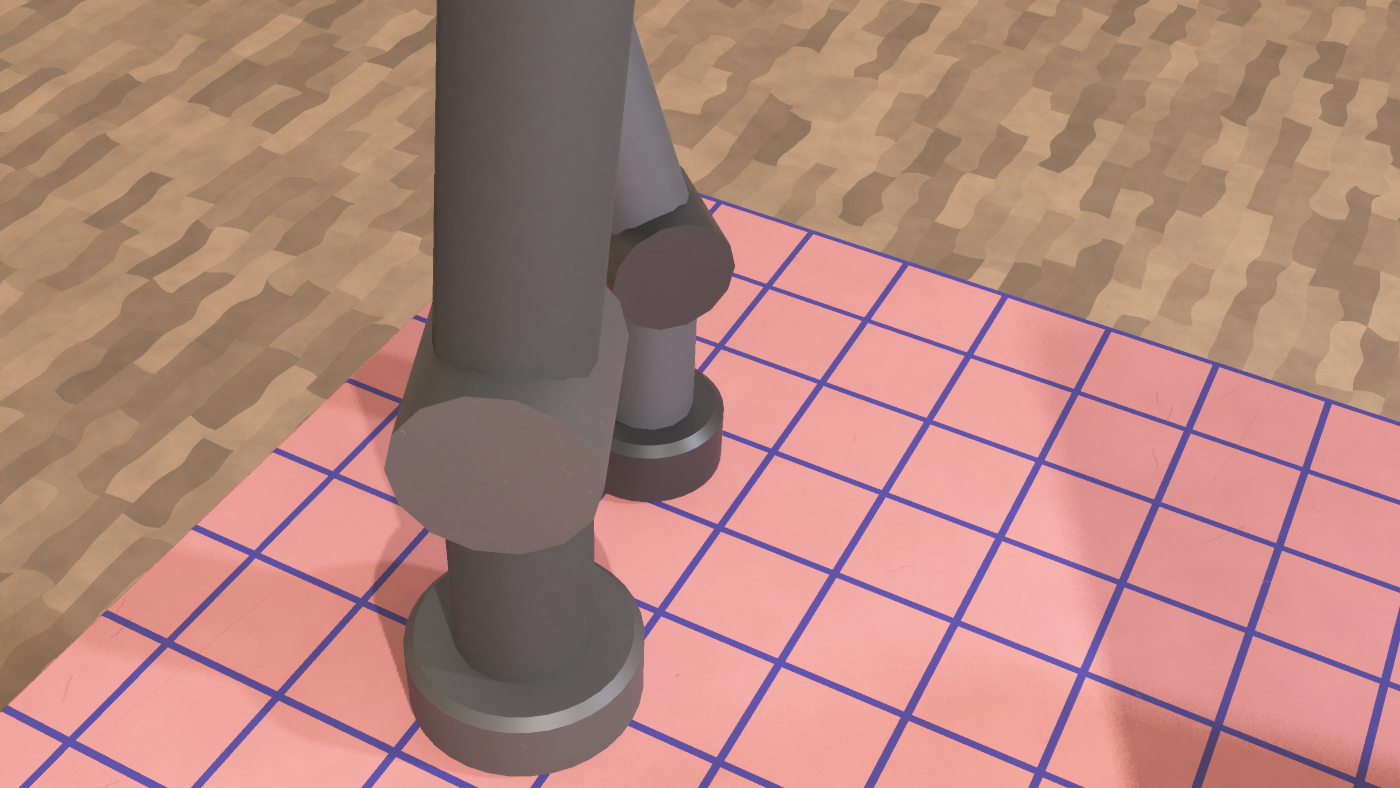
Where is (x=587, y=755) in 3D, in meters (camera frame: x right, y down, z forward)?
(-0.043, 0.138, 0.629)

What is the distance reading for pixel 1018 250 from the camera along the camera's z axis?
6.829 ft

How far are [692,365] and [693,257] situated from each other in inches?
2.96

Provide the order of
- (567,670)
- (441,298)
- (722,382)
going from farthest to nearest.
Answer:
(722,382) > (567,670) > (441,298)

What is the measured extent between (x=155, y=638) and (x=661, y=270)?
0.836 ft

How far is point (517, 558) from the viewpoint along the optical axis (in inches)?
22.54

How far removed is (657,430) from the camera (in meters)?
0.72

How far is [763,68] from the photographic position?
2389mm

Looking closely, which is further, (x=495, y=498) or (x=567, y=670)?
(x=567, y=670)

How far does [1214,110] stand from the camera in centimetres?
234.9

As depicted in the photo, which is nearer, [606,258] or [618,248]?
[606,258]

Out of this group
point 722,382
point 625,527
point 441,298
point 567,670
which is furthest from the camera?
point 722,382

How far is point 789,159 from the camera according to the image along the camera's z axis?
2.21m

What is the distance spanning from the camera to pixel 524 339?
1.661 ft

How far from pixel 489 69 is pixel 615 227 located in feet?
0.69

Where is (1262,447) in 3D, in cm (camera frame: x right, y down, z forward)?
(26.7, 2.5, 78.3)

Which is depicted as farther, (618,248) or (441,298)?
(618,248)

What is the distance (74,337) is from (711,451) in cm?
136.2

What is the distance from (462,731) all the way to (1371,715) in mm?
363

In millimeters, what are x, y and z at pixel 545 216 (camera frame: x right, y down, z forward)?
(-45, -51, 476)

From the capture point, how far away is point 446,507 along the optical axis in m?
0.54

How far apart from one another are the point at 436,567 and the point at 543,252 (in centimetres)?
25.9

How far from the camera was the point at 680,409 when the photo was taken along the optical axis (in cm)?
72.6
